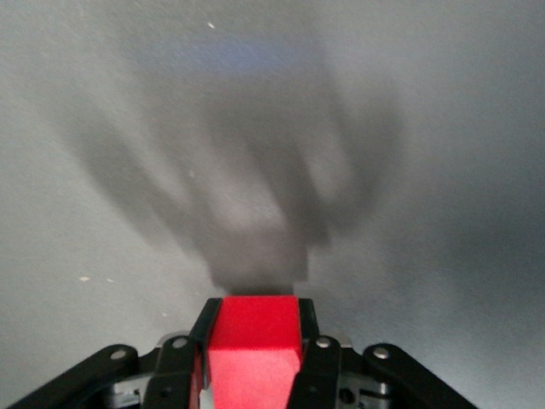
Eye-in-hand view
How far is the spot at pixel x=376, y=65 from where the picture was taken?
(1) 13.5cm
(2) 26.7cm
1
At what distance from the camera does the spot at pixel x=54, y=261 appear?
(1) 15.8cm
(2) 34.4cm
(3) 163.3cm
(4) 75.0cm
1
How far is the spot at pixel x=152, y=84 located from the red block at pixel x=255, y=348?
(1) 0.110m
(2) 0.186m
1
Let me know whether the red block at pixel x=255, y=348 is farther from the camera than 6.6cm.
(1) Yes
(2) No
1
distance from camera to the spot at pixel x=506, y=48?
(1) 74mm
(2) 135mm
2
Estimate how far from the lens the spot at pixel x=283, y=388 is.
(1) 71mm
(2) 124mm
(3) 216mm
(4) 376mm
2
